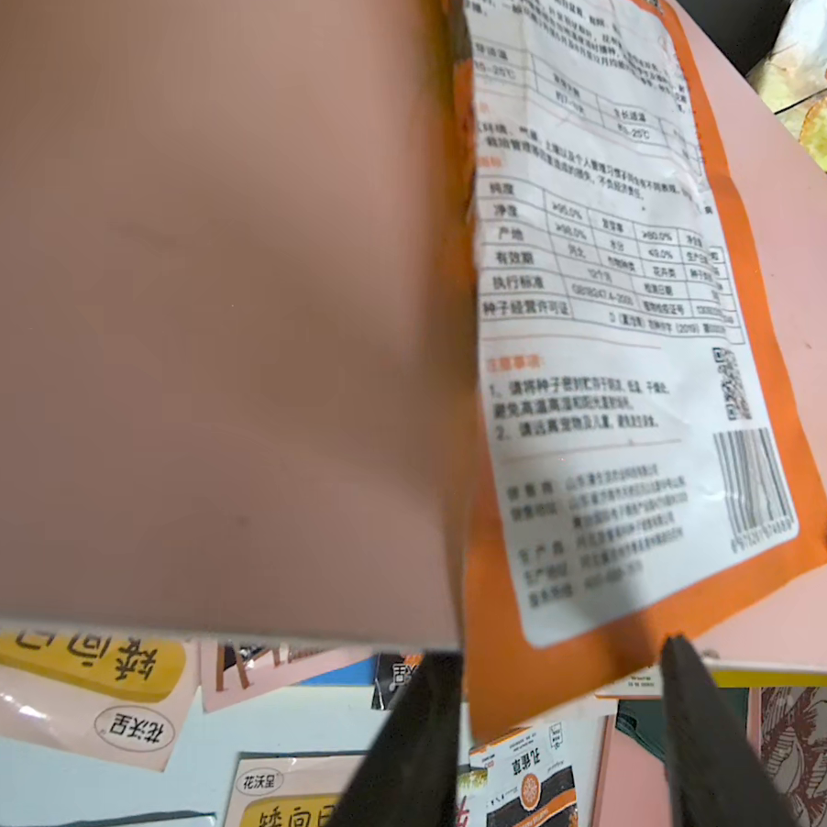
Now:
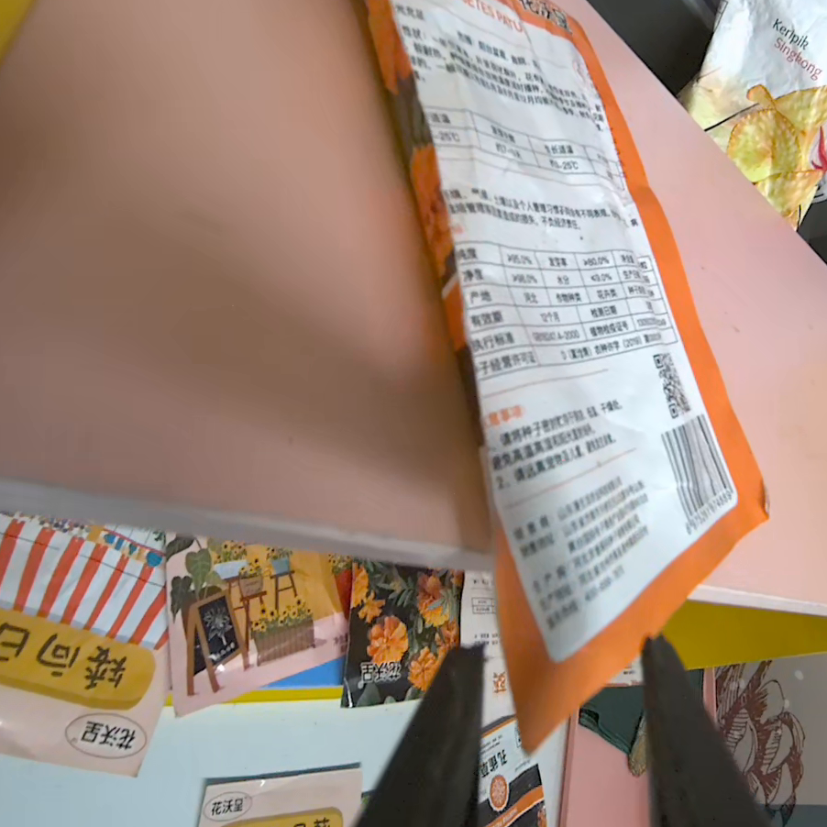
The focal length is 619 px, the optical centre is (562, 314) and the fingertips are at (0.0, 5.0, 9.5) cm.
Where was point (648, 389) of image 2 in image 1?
[703, 381]
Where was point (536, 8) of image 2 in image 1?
out of view
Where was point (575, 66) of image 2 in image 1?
[660, 42]
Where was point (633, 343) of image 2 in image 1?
[689, 329]
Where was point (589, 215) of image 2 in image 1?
[656, 187]
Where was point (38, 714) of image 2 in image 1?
[68, 704]
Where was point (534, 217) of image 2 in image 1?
[590, 174]
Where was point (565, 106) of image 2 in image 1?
[643, 76]
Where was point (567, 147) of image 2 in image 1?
[639, 114]
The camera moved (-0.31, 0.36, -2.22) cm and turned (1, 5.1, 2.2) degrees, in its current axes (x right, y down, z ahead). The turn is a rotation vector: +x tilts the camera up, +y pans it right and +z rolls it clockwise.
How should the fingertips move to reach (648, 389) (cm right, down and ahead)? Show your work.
Same point in image 1: (703, 381)
Lens distortion: small
Corrected for the turn = (703, 381) rotated by (-1, -5.1, -2.2) degrees = (649, 386)
Parallax in y = 386 - 389 = -3 px, too small to triangulate
Depth ≈ 14.9 cm
Right of the camera = (x - centre x) · depth / focal length = (648 - 562) · 14.9 / 619 = 2.1 cm
Down from the camera = (y - centre y) · depth / focal length = (389 - 314) · 14.9 / 619 = 1.8 cm
Offset = (right, down, depth) - fingertips = (2.1, 1.8, 14.9) - (0.0, 5.0, 9.5) = (2.1, -3.2, 5.4) cm
Between the fingers? no
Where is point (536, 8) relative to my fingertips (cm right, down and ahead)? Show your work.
Same point in image 1: out of view, so can't triangulate
Depth ≈ 17.4 cm
Right of the camera ≈ -0.7 cm
Down from the camera ≈ -8.1 cm
Offset = (right, down, depth) - fingertips = (-0.7, -8.1, 17.4) - (0.0, 5.0, 9.5) = (-0.7, -13.1, 7.9) cm
Between the fingers? no
